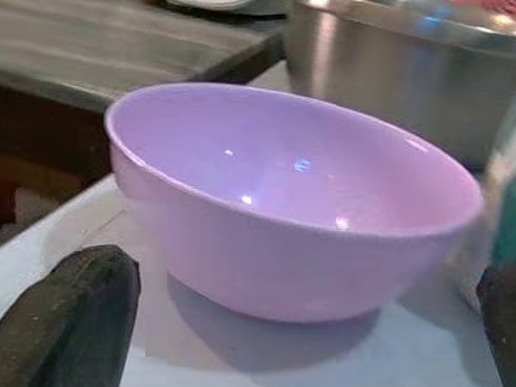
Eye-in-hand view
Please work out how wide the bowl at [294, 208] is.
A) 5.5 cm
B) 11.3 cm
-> B)
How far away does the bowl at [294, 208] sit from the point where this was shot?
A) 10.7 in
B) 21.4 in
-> A)
